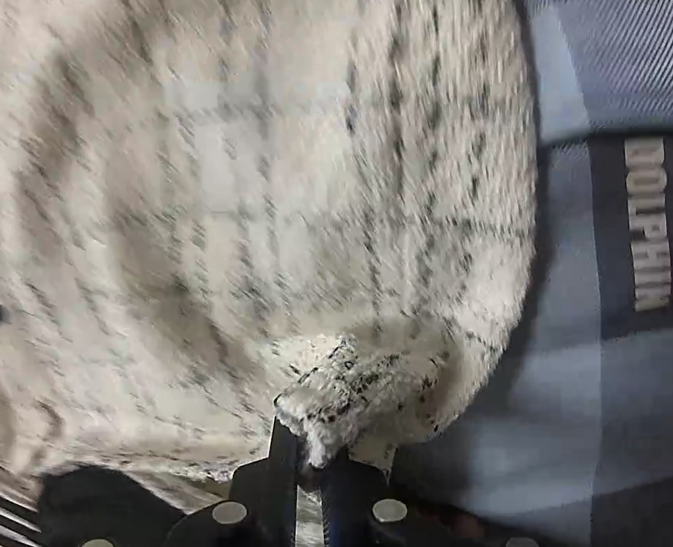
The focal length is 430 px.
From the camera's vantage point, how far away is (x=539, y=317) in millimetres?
141

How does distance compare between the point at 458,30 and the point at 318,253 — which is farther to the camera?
the point at 318,253

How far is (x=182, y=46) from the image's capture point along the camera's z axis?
14.2cm

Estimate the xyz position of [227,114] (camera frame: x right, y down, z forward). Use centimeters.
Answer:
(-3.9, -6.0, 14.9)

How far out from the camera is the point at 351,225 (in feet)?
0.496

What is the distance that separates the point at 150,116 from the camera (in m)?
0.156

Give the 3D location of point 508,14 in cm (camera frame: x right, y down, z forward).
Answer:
(5.5, -8.3, 10.9)

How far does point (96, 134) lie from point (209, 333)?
10.6 cm

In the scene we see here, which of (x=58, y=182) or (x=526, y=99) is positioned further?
(x=58, y=182)

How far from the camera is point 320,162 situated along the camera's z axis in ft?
0.479

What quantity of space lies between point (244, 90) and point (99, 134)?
0.245 ft

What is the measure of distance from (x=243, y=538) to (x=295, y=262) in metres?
0.108

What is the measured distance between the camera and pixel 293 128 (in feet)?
0.475

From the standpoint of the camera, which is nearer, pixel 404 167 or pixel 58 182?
pixel 404 167

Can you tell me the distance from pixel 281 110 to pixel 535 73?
8.7 cm

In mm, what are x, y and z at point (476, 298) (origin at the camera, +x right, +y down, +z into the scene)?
(50, 8, 146)

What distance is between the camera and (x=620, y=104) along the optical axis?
0.355ft

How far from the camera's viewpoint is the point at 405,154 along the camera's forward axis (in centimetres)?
13.7

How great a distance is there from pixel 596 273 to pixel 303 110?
116mm

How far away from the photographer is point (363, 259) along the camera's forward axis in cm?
15.5

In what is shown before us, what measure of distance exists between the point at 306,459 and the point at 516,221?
98 millimetres
